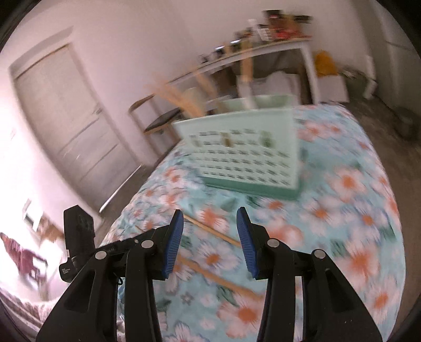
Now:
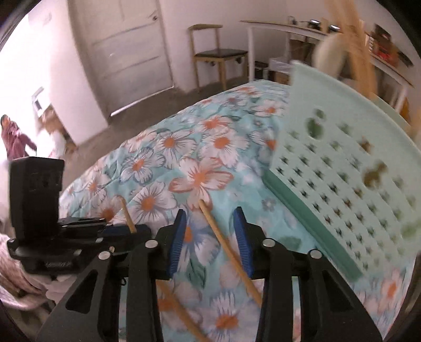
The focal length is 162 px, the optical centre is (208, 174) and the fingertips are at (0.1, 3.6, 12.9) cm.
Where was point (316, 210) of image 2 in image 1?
[242, 179]
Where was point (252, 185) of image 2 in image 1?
[197, 189]
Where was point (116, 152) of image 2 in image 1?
[121, 216]
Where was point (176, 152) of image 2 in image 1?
[155, 196]
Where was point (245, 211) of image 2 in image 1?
[197, 201]
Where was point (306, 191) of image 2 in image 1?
[230, 174]
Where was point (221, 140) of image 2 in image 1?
[175, 177]
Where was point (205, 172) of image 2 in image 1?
[172, 196]
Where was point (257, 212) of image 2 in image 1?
[204, 199]
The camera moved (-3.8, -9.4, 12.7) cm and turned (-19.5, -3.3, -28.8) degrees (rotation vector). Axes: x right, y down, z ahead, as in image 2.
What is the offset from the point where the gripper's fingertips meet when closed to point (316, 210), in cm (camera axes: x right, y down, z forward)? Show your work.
Same point in image 1: (242, 179)
Lens distortion: too large to triangulate
Depth by eye ≈ 13.0 cm
Right of the camera ≈ 10.5 cm
Down from the camera ≈ 3.5 cm
Offset = (right, down, depth) - fingertips = (10.5, 3.5, 13.0) - (0.1, 3.6, 12.9) = (10.4, -0.1, 0.1) cm
Between the fingers? no
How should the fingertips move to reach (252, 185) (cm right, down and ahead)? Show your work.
Same point in image 1: (197, 189)
Lens distortion: small
With the camera's turn undone = (197, 189) rotated by (19.5, 3.3, 28.8) degrees = (214, 130)
Shift in y = 130 - 185 = -55 px
Pixels from centre = 130 - 174 = -44 px
Depth = (focal length * move down - pixels from centre * move ahead) / shift = (162 * (-9.4) - (-44) * 12.7) / (-55) = (-1522.8 - (-558.8)) / (-55) = -964 / (-55) = 17.5 cm
Right of the camera = (x - centre x) * depth / focal length = (252 - 208) * 17.5 / 162 = 4.8 cm
Down from the camera = (y - centre y) * depth / focal length = (185 - 174) * 17.5 / 162 = 1.2 cm
Offset = (right, down, depth) - fingertips = (4.8, 1.2, 17.5) - (0.1, 3.6, 12.9) = (4.7, -2.4, 4.6) cm
Between the fingers? no
